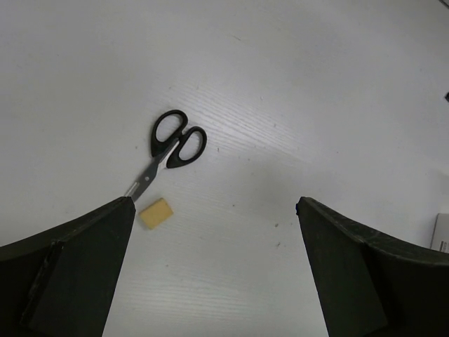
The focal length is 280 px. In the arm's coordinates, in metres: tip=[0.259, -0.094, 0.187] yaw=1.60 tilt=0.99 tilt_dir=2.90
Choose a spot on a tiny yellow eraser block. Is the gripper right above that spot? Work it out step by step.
Tiny yellow eraser block: at (156, 213)
Going straight down, the gripper lands at: (161, 193)
Error right in the image ≈ -0.007 m
Error up in the image ≈ -0.022 m
Image right, in the arm's axes = (cos(yaw), sin(yaw)) = (cos(1.60), sin(1.60)) = (-0.029, 1.000)
Image up, in the arm's axes = (-sin(yaw), cos(yaw)) = (-1.000, -0.029)
Move = error right × image right + error up × image up = -0.007 × (-0.029, 1.000) + (-0.022) × (-1.000, -0.029) = (0.022, -0.006) m
Goal = tip + move = (0.259, -0.094) + (0.022, -0.006) = (0.281, -0.100) m
Distance to move = √(0.022² + (-0.006)²) = 0.023 m
Lined up (within 0.02 m)? 0.023 ≥ 0.02, so no
